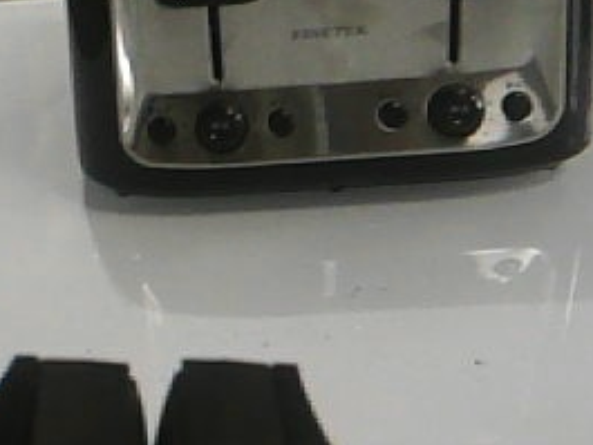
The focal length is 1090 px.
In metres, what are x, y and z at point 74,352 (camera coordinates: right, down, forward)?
(-0.095, 0.056, 0.469)

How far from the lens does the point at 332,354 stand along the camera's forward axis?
18.16 inches

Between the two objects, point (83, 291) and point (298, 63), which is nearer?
point (83, 291)

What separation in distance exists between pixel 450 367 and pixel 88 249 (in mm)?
194

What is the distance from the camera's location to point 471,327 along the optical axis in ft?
1.569

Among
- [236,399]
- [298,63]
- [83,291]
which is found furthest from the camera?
[298,63]

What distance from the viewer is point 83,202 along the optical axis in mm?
587

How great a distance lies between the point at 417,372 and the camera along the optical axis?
452 mm

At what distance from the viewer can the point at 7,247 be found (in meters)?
0.548

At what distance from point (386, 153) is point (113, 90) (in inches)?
5.50

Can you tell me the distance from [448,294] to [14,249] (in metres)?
0.215

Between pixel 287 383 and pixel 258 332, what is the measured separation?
36.6cm

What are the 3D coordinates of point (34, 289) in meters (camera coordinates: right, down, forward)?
(-0.124, 0.032, 0.512)

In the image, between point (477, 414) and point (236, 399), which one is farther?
point (477, 414)

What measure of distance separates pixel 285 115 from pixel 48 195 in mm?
145

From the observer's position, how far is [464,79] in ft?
1.820

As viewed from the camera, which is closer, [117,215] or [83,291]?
[83,291]

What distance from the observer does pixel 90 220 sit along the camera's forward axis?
570mm

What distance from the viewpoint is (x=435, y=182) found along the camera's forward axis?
1.949 feet

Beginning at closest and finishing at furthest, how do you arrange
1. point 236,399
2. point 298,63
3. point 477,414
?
point 236,399 → point 477,414 → point 298,63

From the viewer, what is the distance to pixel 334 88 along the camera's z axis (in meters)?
0.551

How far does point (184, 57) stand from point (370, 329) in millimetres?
164

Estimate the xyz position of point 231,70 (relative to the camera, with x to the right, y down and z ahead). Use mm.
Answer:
(-32, -75, 541)
